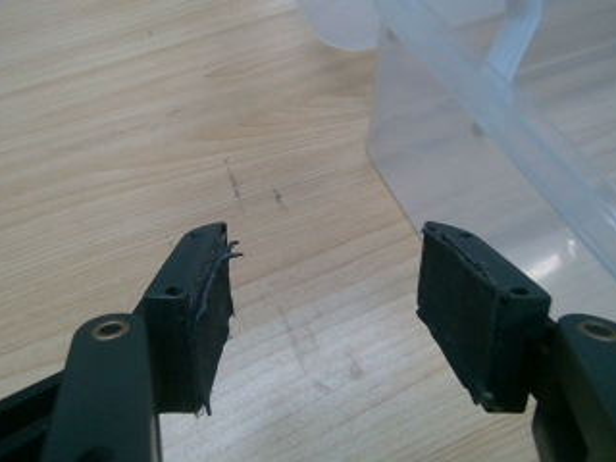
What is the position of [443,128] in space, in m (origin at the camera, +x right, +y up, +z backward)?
(0.053, 0.041, -0.168)

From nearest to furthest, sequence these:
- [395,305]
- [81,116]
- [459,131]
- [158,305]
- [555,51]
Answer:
[158,305] < [459,131] < [395,305] < [81,116] < [555,51]

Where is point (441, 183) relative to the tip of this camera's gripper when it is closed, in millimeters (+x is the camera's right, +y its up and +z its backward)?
(55, 27, -69)

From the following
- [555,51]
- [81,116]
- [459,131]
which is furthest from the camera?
[555,51]

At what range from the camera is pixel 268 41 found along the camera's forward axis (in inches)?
12.16

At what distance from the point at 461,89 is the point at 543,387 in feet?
0.339

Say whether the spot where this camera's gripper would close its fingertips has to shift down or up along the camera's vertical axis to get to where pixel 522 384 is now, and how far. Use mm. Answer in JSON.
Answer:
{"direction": "down", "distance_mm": 20}

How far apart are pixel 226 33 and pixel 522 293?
30.6 centimetres

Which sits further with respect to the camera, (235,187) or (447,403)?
(235,187)

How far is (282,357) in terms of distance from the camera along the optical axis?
0.189m

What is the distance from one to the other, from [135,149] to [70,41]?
0.451 feet

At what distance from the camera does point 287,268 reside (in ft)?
0.695

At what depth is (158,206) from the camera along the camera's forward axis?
0.233 m

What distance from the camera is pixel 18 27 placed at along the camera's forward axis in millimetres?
325

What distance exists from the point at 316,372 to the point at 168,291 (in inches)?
4.98

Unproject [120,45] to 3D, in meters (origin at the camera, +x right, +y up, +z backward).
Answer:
(-0.144, 0.143, -0.310)

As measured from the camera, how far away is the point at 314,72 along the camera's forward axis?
290 millimetres

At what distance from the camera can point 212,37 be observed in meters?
0.313

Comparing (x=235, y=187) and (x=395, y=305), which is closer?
(x=395, y=305)

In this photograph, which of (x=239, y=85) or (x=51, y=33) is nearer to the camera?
(x=239, y=85)

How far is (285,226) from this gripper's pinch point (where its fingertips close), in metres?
0.113

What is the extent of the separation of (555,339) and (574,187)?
60 mm

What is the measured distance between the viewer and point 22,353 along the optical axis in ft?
0.623

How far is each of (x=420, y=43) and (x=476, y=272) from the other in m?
0.105

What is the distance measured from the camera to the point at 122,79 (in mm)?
290

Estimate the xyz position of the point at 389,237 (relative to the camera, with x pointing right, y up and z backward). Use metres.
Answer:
(0.042, -0.003, -0.221)

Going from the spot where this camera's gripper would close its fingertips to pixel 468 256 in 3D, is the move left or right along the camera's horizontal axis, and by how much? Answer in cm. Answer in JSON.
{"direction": "right", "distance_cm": 3.0}
